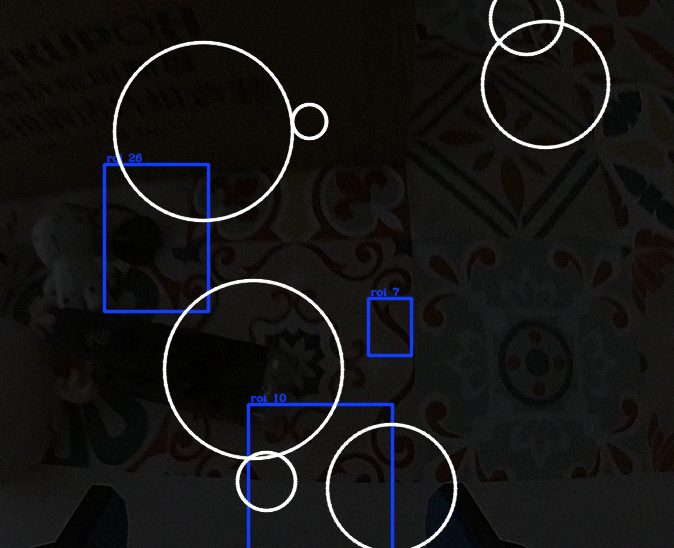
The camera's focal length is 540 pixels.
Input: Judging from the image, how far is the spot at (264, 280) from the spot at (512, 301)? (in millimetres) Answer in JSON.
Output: {"result_mm": 96}
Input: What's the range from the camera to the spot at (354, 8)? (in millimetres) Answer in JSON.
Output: {"result_mm": 142}
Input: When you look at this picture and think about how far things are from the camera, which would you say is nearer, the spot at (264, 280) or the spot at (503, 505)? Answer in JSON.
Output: {"result": "spot at (503, 505)"}
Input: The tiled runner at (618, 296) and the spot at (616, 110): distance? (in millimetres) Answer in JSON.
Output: {"result_mm": 101}
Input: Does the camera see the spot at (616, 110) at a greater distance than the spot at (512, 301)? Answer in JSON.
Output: {"result": true}
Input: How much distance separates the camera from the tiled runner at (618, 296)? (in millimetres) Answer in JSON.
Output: {"result_mm": 197}
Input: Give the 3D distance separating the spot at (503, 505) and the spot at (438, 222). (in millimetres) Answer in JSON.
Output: {"result_mm": 110}
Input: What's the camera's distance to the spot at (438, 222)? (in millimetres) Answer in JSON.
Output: {"result_mm": 213}
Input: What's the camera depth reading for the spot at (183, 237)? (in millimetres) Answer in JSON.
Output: {"result_mm": 218}
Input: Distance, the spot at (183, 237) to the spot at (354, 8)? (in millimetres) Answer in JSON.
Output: {"result_mm": 120}
